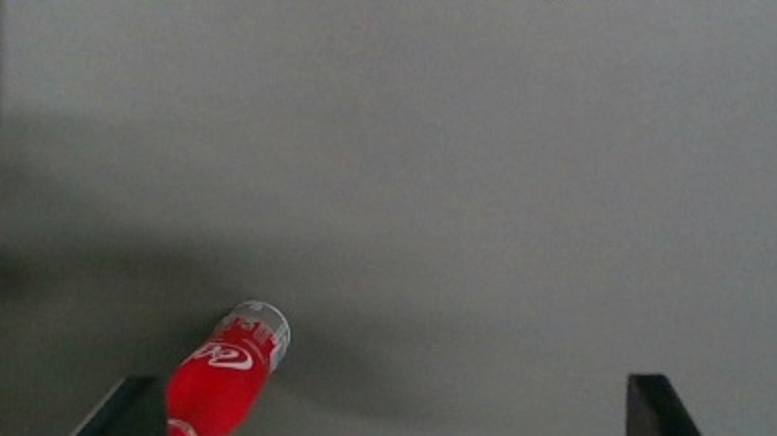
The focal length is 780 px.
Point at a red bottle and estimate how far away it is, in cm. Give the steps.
Location: (214, 390)
Edge pixels: (185, 361), (246, 417)
Span in the image = sqrt((246 - 185)^2 + (417 - 361)^2) = 83 px
Actual span: about 5.2 cm
Depth = focal length * actual span / span in the image = 780 * 5.2 / 83 = 48.9 cm
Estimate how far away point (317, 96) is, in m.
0.581
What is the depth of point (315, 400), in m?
0.605
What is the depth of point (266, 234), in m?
0.593
